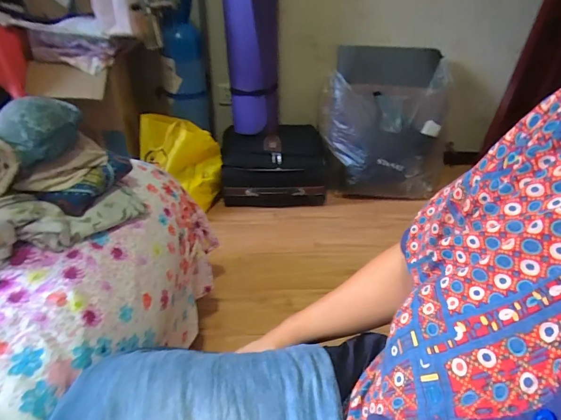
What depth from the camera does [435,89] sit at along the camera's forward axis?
4.592 feet

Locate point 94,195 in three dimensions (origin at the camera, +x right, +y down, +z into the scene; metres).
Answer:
(-0.322, -0.026, 0.611)

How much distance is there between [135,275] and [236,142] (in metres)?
0.94

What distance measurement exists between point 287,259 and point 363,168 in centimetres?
53.1

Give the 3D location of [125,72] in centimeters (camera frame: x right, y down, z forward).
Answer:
(-54.4, -48.3, 123.5)

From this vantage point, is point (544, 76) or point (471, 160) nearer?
point (544, 76)

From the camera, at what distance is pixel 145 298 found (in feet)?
1.95

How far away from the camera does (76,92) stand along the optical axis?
1210 millimetres

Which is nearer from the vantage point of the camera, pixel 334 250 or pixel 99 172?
pixel 99 172

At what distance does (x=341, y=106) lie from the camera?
1.45 meters

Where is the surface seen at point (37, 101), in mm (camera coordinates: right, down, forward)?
(-402, -179, 583)

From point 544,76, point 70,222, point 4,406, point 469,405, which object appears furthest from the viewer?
point 544,76

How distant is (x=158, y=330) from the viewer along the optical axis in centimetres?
62.7

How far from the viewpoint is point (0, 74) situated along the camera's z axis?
107.6cm

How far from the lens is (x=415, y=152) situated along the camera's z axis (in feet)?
4.72

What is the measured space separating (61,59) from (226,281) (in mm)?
920

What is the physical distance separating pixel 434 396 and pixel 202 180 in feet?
4.17

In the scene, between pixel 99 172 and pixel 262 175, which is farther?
pixel 262 175

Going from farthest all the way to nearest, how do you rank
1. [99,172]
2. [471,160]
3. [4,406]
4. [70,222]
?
[471,160] → [99,172] → [70,222] → [4,406]

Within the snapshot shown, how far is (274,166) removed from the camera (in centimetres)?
142.2

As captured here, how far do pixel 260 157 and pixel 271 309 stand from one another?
62.1 cm

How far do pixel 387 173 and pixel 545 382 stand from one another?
135.9 cm

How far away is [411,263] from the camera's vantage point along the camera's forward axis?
15.58 inches
